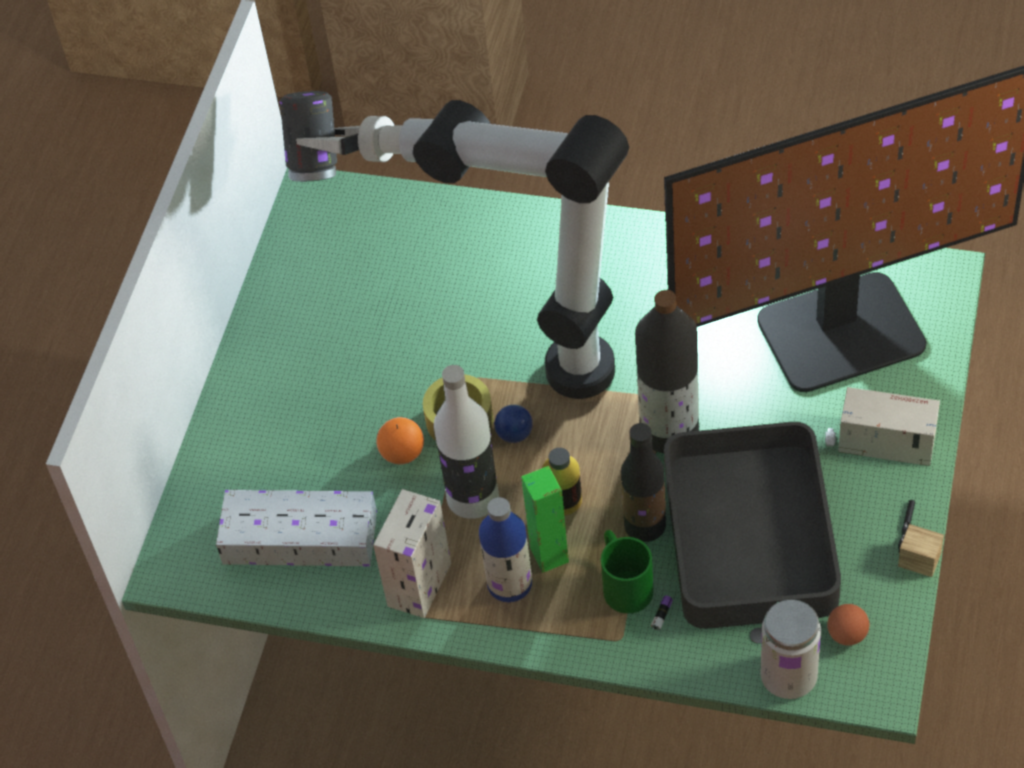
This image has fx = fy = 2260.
**Question:** camera to the bottle @ column 505, row 552 distance pls
**Answer:** It's roughly 3.07 m from the lens.

**Question:** how far the point at column 95, row 600 from the bottle @ column 505, row 552
**Answer:** 1.23 m

**Question:** Find the depth of the box @ column 888, row 426.
**Answer:** 3.21 m from the camera.

**Question:** please estimate depth for the point at column 413, row 612
**Answer:** That's 3.17 m.

**Question:** Let me know whether the ball @ column 513, row 423 is farther from the camera than 2 m. Reply YES or NO.
**Answer:** YES

